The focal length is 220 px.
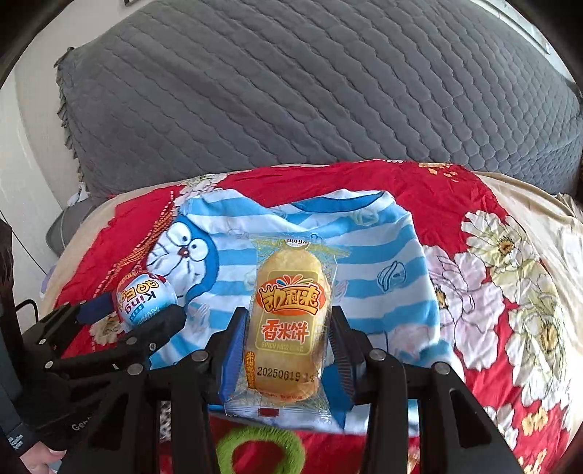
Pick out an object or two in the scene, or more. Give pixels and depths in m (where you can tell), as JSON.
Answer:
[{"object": "green scrunchie", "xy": [260, 452]}, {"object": "yellow rice cracker packet", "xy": [288, 318], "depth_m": 0.101}]

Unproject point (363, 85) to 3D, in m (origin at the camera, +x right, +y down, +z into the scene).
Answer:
(0.150, -0.346, 0.342)

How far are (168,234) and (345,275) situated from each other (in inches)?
8.67

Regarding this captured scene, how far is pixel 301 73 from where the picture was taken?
337 mm

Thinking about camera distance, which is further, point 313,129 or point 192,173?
point 192,173

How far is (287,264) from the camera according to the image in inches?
4.56

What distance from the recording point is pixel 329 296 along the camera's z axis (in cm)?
11.1

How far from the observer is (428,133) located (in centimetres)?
38.6

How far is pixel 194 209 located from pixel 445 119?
0.55 metres

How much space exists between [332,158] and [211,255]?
1.092 feet

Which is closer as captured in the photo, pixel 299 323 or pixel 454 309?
pixel 299 323

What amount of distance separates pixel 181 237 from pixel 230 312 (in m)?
0.12

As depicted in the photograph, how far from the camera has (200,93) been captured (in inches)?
14.18

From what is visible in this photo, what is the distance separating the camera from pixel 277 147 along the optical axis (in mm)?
446

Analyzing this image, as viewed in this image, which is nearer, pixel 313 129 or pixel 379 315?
pixel 379 315

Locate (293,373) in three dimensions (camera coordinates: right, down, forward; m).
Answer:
(0.001, 0.053, 0.091)

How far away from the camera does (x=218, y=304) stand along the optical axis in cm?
22.9

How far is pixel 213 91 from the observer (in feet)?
1.18
